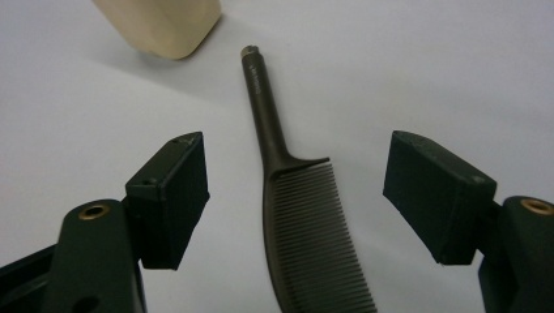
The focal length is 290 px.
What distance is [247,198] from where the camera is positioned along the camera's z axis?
0.640 feet

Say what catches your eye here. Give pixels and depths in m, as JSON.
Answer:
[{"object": "comb", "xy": [297, 196], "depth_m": 0.184}]

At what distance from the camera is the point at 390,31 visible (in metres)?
0.240

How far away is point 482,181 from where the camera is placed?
0.229ft

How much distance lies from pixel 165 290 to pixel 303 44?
0.220 meters

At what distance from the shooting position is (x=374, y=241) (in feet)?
0.548

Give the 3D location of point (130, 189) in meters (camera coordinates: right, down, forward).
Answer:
(-0.036, 0.008, 0.070)

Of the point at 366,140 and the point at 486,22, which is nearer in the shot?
the point at 366,140

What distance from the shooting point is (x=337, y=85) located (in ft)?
0.739

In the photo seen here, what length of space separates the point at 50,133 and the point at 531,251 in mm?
337

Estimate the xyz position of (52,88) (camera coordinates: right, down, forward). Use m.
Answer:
(-0.235, -0.072, 0.296)

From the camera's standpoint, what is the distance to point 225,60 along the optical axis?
26.4cm

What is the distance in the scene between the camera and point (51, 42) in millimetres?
339

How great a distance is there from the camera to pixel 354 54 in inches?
9.32

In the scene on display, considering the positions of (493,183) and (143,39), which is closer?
(493,183)

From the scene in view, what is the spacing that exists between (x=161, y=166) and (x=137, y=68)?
249mm

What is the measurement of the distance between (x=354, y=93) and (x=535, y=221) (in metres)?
0.168

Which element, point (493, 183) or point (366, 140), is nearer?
point (493, 183)
